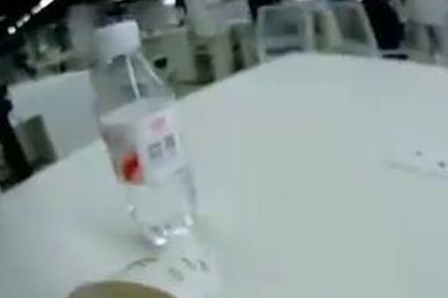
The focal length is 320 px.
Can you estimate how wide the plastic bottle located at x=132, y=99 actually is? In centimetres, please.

Best guess: 5.4 cm.

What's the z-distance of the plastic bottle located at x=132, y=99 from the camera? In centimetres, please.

That's 20.7 cm.

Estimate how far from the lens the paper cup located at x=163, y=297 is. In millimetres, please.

Roughly 110 mm from the viewpoint.

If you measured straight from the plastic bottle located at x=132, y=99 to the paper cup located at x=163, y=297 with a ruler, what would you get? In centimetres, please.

Somewhere around 14.3 cm.

